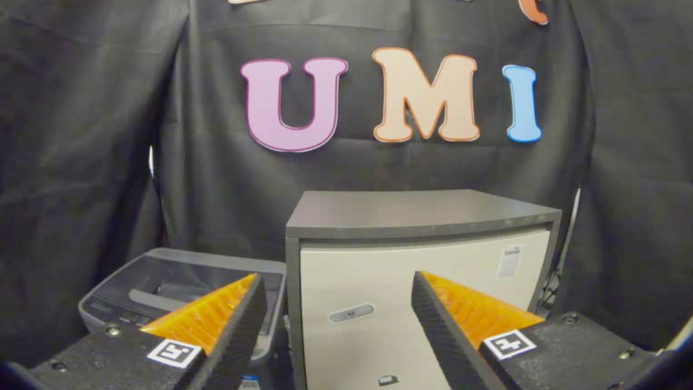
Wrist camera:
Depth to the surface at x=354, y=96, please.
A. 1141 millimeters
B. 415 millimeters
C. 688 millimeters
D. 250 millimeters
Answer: C
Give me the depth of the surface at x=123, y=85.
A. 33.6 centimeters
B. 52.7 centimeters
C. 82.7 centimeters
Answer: B
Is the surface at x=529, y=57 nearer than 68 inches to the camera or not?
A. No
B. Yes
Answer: B
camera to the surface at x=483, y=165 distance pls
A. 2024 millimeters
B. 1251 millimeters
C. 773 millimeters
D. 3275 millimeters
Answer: C
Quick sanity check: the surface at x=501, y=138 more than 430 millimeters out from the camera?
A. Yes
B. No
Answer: A
